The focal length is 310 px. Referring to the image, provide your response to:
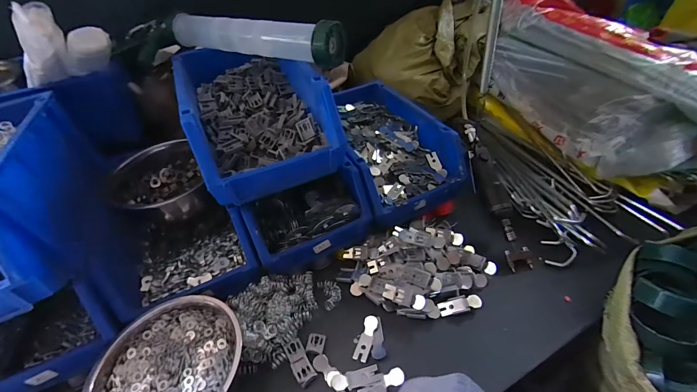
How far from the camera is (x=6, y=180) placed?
0.348 meters

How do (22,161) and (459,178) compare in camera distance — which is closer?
(22,161)

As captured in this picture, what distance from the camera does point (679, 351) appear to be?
0.350m

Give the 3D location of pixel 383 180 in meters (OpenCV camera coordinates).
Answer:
(0.067, -0.031, 0.596)

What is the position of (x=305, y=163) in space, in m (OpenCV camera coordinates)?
(-0.062, -0.047, 0.448)

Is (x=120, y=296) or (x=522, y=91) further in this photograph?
(x=522, y=91)

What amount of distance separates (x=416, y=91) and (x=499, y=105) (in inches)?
8.63

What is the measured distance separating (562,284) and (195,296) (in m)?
0.569

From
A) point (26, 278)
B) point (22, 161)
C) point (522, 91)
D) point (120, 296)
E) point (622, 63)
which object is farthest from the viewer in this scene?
point (522, 91)

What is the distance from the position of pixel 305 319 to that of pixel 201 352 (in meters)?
0.147

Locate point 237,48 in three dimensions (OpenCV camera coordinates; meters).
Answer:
(-0.184, -0.246, 0.518)

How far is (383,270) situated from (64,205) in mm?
480

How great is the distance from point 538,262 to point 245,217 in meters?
0.482

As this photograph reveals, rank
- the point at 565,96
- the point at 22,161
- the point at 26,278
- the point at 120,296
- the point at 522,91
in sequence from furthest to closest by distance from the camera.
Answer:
the point at 522,91, the point at 565,96, the point at 120,296, the point at 22,161, the point at 26,278

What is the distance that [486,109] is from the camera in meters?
0.838

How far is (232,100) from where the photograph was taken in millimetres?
565

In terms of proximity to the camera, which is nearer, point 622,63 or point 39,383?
point 39,383

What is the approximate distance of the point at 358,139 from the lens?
2.181 ft

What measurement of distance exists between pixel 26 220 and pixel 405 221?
524 mm

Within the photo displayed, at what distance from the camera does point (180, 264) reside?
1.714ft

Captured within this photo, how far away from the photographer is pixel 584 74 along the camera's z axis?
59.0cm

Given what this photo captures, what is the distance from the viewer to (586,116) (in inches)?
22.80

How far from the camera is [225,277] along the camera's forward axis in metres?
0.487
